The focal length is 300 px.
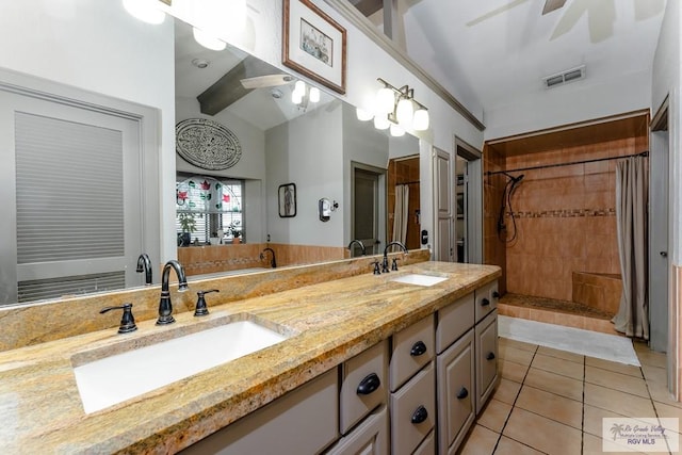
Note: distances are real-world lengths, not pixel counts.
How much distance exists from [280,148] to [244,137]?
0.63ft

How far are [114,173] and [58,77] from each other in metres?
0.28

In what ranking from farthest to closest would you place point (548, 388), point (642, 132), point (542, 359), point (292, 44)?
1. point (642, 132)
2. point (542, 359)
3. point (548, 388)
4. point (292, 44)

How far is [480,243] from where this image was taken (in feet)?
11.6

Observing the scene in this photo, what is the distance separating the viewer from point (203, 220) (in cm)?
115

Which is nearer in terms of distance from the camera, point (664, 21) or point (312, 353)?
point (312, 353)

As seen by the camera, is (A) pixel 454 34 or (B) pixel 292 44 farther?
(A) pixel 454 34

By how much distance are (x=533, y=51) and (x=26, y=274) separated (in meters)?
3.42

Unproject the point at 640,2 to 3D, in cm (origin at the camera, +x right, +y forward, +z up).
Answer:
(201, 202, 150)

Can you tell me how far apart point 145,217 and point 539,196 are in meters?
4.62

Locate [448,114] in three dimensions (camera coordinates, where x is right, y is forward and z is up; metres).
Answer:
(1.03, 2.89, 1.08)

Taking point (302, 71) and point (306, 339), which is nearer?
point (306, 339)

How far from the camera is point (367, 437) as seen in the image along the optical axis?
0.86 m

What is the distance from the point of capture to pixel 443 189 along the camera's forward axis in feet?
8.98

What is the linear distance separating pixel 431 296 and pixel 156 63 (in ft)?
4.28

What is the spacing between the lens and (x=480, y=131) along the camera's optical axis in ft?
12.0

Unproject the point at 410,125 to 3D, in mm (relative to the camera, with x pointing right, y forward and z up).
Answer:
(533, 2303, 781)

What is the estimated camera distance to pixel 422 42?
2.41m

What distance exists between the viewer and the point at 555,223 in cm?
402

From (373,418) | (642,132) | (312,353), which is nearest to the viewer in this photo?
(312,353)

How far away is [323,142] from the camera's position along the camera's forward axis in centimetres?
167

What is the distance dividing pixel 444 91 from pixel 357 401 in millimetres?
2762

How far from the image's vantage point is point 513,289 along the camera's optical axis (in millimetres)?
4312
